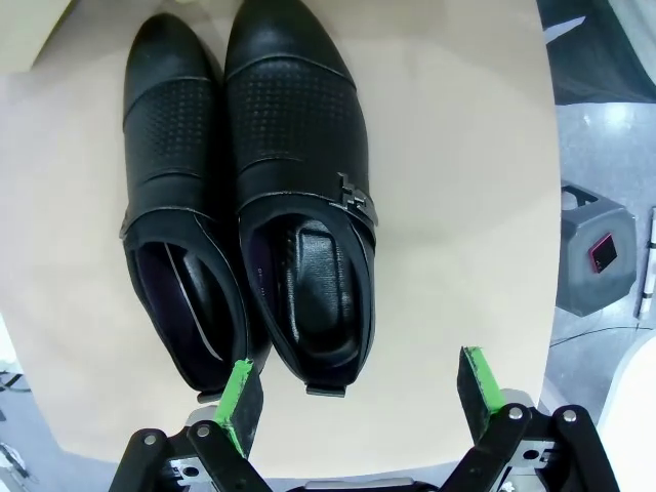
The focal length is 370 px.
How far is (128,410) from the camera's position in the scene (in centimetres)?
34.0

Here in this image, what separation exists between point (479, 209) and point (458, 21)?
15.2cm

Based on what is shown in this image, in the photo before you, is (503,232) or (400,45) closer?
(400,45)

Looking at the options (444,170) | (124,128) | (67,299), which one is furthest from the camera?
(67,299)

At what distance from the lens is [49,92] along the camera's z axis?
0.833 feet

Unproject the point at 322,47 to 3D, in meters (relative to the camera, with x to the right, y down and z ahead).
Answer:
(-0.003, -0.135, 0.216)

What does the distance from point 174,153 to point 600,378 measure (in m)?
1.816

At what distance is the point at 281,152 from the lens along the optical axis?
192 mm

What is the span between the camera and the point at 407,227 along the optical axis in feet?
0.914

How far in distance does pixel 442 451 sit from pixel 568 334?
123.3 cm

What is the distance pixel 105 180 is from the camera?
0.276 m

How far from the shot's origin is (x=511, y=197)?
27.0 cm

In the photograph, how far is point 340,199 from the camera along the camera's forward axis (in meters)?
0.191

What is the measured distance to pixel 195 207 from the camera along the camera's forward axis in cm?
18.9

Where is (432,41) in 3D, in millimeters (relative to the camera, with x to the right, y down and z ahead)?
(80, -162, 240)

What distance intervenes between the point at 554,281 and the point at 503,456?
0.853ft

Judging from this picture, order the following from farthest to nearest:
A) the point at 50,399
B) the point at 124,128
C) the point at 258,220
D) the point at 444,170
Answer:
the point at 50,399 → the point at 444,170 → the point at 124,128 → the point at 258,220

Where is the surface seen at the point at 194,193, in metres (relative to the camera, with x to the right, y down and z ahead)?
(-0.072, -0.034, 0.192)

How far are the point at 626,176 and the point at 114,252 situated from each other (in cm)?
156.4

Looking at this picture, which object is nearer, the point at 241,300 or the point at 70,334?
the point at 241,300

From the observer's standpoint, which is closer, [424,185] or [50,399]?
[424,185]

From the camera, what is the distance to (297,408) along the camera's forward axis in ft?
1.068

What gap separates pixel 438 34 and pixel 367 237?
0.171m
